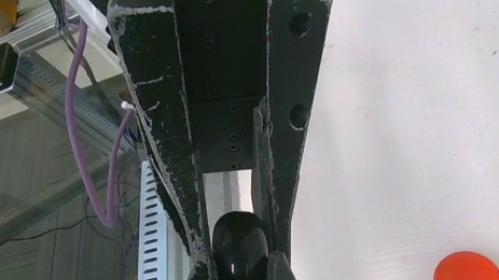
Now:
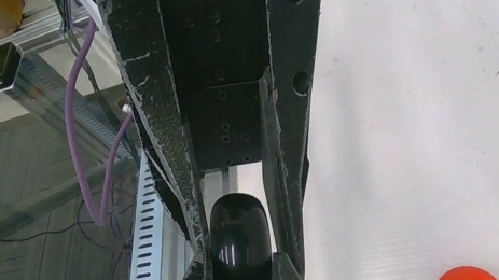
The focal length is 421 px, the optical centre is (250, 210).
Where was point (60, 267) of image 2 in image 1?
[71, 265]
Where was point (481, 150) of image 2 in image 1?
[477, 133]
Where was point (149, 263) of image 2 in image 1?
[155, 258]
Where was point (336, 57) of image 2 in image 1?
[331, 44]
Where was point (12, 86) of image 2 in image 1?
[12, 86]
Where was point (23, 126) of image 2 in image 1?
[26, 121]
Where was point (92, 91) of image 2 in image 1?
[90, 84]
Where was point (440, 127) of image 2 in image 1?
[436, 112]
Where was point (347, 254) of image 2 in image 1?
[347, 243]
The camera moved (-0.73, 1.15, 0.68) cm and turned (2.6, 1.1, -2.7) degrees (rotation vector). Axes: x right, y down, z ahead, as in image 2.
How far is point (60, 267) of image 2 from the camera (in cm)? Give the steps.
Match in image 1: (71, 265)
Lens distortion: small
With the camera's turn undone = (71, 265) rotated by (-2.6, -1.1, 2.7) degrees = (57, 276)
Parallax in y = 276 - 267 = 9 px, too small to triangulate
Depth by eye ≈ 53.4 cm
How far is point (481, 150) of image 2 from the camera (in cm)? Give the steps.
Match in image 1: (477, 133)
Lens distortion: small
With the camera's turn undone = (477, 133) rotated by (-2.6, -1.1, 2.7) degrees = (468, 164)
Parallax in y = 164 - 150 = 14 px
Pixels from centre = 164 - 210 = -46 px
Depth = (focal length · move down - pixels from centre · move ahead) / parallax = (421 · 1.15 - (-46) · 0.68) / 14 = (484.15 - (-31.28)) / 14 = 515.43 / 14 = 36.8 cm
